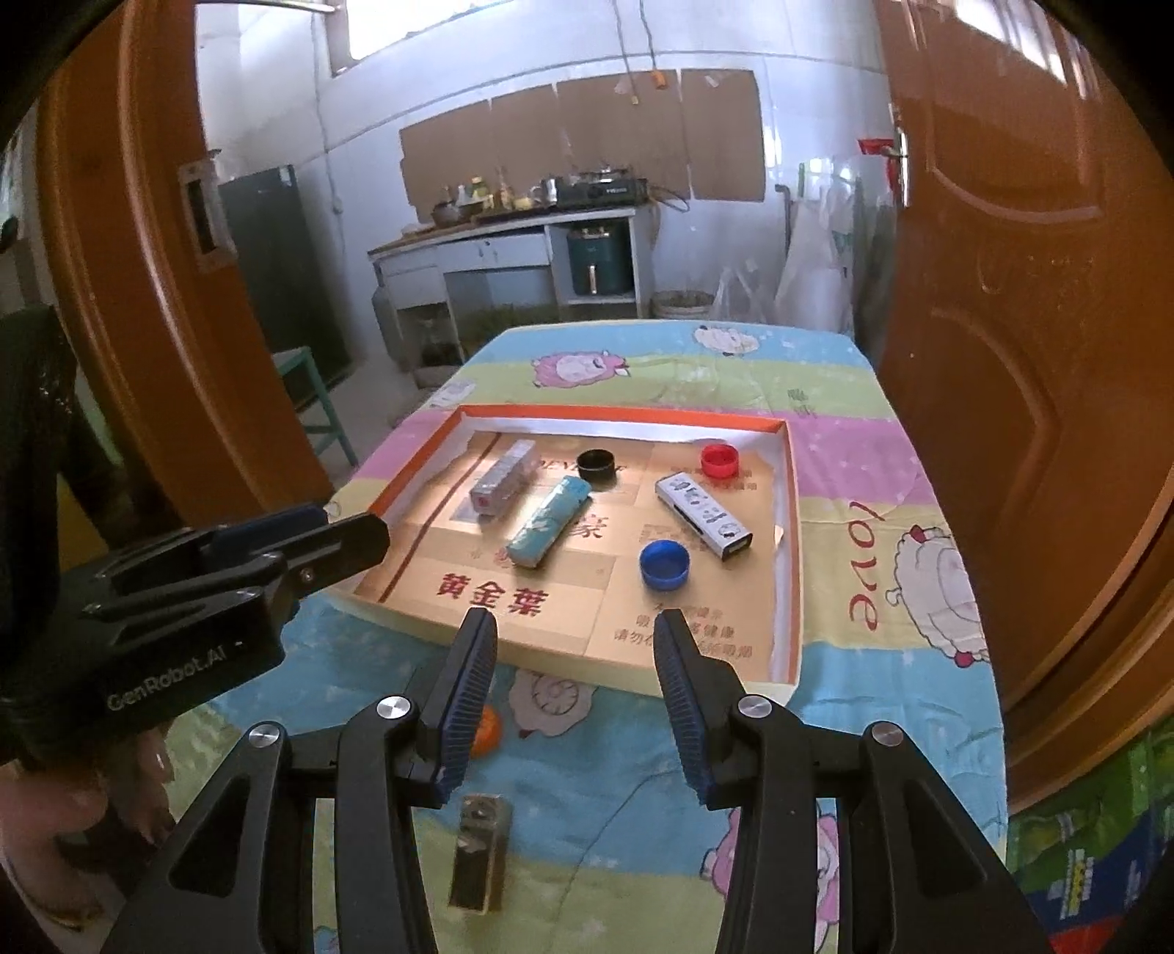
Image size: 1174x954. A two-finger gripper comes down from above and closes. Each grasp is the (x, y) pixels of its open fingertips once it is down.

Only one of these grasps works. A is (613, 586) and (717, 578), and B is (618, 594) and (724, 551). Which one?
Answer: A

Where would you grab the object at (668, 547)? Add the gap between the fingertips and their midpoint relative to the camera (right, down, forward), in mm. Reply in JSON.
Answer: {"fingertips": [[623, 573], [705, 573]], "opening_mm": 51, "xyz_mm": [53, 44, 275]}

